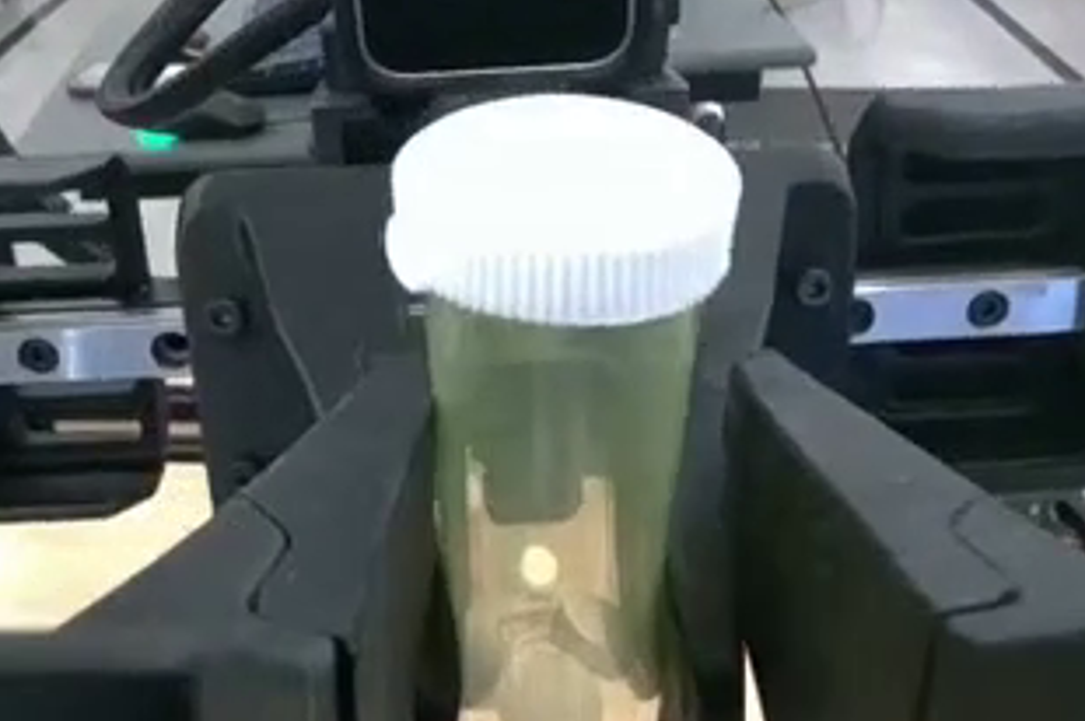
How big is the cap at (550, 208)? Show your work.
Real size ≈ 2.4 cm
Edge pixels: (394, 192), (732, 227)
Size in the image = √((732 − 394)² + (227 − 192)²) = 340 px
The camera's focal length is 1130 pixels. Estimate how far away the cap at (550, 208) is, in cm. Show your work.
Distance from the camera = focal length × real size / size in the image = 1130 × 2.4 / 340 = 8.0 cm
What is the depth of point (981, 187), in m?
0.16
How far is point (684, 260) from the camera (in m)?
0.08
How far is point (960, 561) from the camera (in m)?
0.06
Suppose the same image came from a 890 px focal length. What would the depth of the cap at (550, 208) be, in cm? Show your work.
Distance from the camera = focal length × real size / size in the image = 890 × 2.4 / 340 = 6.3 cm
